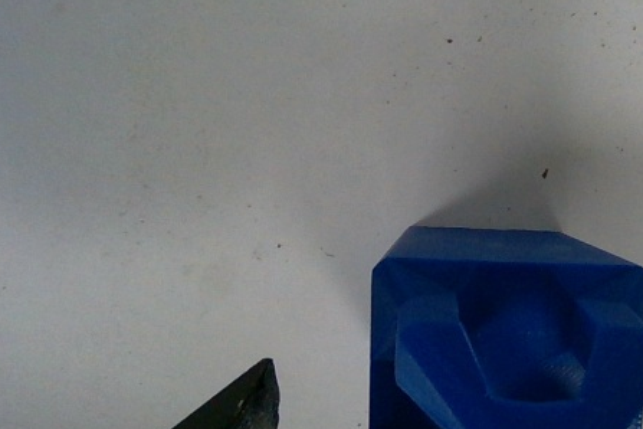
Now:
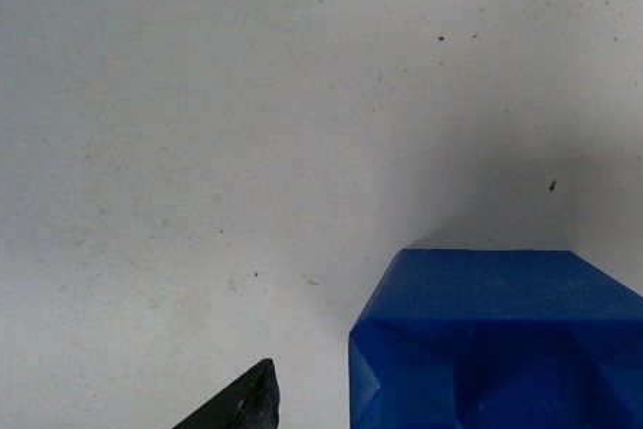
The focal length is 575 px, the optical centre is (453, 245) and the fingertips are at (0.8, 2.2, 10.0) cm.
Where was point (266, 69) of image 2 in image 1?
[295, 64]
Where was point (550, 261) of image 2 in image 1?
[540, 235]
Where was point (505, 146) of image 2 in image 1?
[504, 137]
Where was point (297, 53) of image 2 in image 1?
[322, 51]
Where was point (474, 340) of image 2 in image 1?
[474, 277]
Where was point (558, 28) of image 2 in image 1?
[553, 34]
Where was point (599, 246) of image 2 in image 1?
[585, 228]
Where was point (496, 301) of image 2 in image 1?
[493, 252]
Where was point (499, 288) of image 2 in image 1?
[496, 246]
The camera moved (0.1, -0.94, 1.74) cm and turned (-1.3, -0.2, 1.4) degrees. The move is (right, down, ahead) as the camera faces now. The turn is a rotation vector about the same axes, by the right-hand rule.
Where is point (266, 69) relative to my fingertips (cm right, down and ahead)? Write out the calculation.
In image 1: (295, 64)
Lens distortion: small
With the camera's turn undone = (295, 64) rotated by (1.3, 0.2, -1.4) degrees = (291, 54)
Disparity in x = 291 − 266 = 25 px
Pixels from centre = 291 − 453 = -162 px
Depth = (focal length × move right − pixels from centre × move ahead) ÷ disparity = (575 × 0.1 − (-162) × 1.74) ÷ 25 = (57.5 − (-281.88)) ÷ 25 = 339.38 ÷ 25 = 13.6 cm
Right of the camera = (x − centre x) × depth ÷ focal length = (266 − 453) × 13.6 ÷ 575 = -4.4 cm
Down from the camera = (y − centre y) × depth ÷ focal length = (69 − 245) × 13.6 ÷ 575 = -4.2 cm
Offset = (right, down, depth) − fingertips = (-4.4, -4.2, 13.6) − (0.8, 2.2, 10.0) = (-5.2, -6.4, 3.6) cm
Between the fingers? no
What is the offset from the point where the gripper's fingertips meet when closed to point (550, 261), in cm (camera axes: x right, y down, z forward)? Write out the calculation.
In image 1: (540, 235)
Lens distortion: small
With the camera's turn undone = (540, 235) rotated by (1.3, 0.2, -1.4) degrees = (542, 220)
Disparity in y = 220 − 261 = -41 px
Pixels from centre = 220 − 245 = -25 px
Depth = (focal length × move down − pixels from centre × move ahead) ÷ disparity = (575 × (-0.94) − (-25) × 1.74) ÷ (-41) = (-540.5 − (-43.5)) ÷ (-41) = -497 ÷ (-41) = 12.1 cm
Right of the camera = (x − centre x) × depth ÷ focal length = (550 − 453) × 12.1 ÷ 575 = 2.0 cm
Down from the camera = (y − centre y) × depth ÷ focal length = (261 − 245) × 12.1 ÷ 575 = 0.3 cm
Offset = (right, down, depth) − fingertips = (2.0, 0.3, 12.1) − (0.8, 2.2, 10.0) = (1.2, -1.9, 2.1) cm
Between the fingers? no
